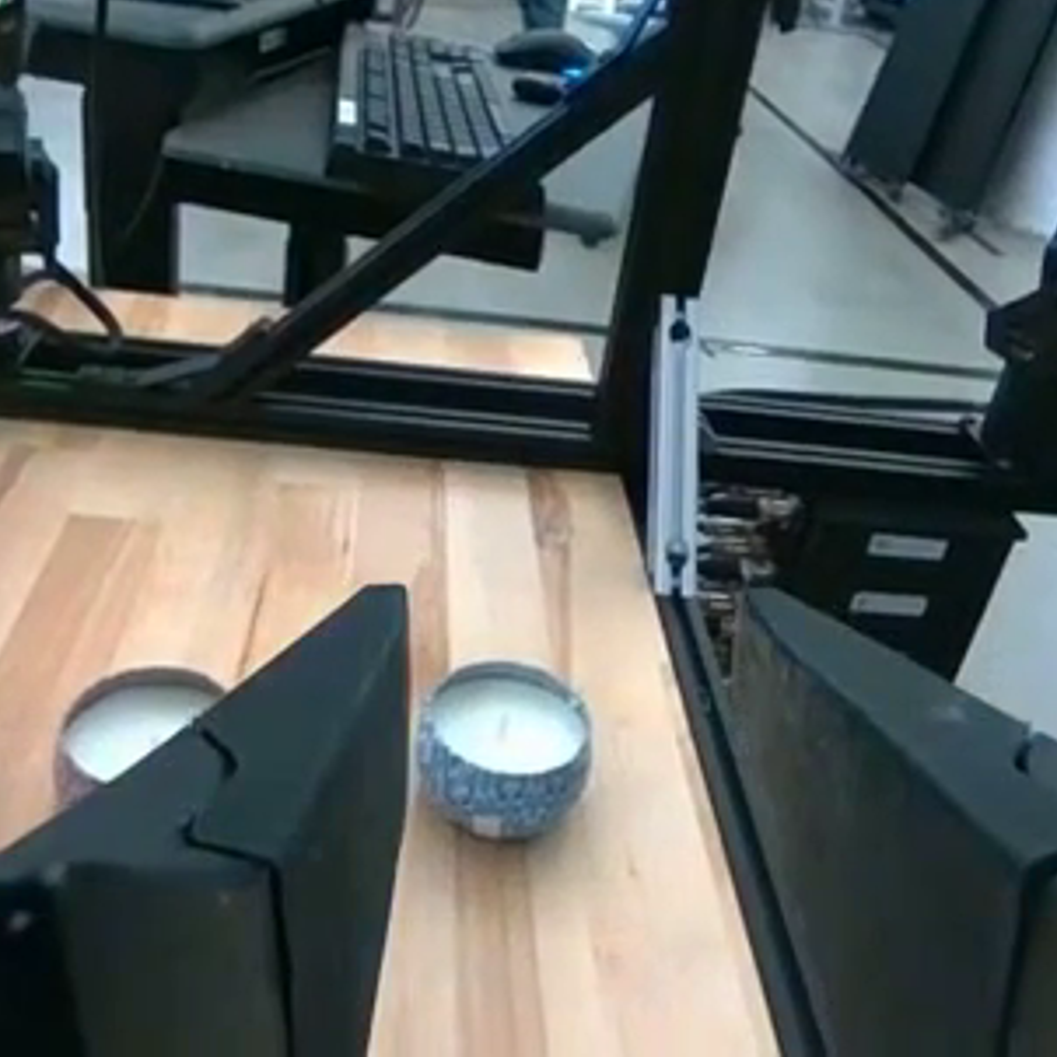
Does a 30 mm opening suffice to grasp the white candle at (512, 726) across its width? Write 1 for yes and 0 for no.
0

